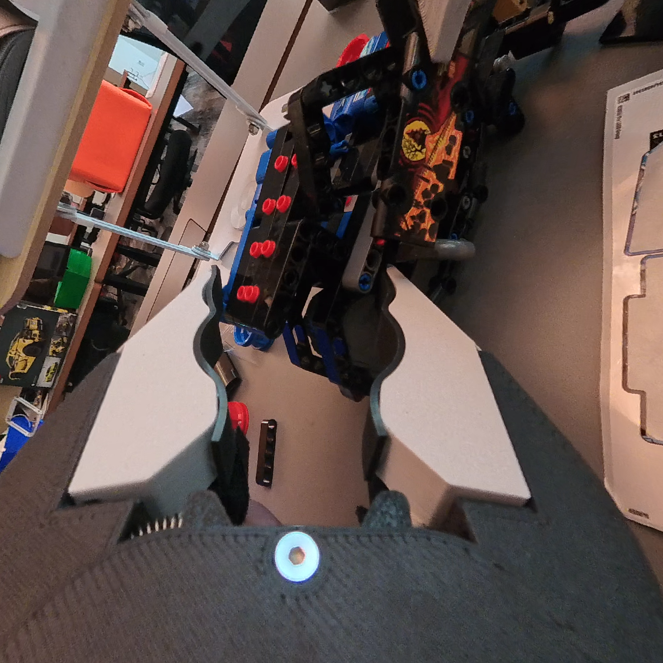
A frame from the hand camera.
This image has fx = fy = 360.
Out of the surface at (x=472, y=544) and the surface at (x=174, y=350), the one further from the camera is the surface at (x=174, y=350).
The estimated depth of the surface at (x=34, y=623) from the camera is 43 millimeters.
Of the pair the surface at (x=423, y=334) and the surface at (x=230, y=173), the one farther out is the surface at (x=230, y=173).
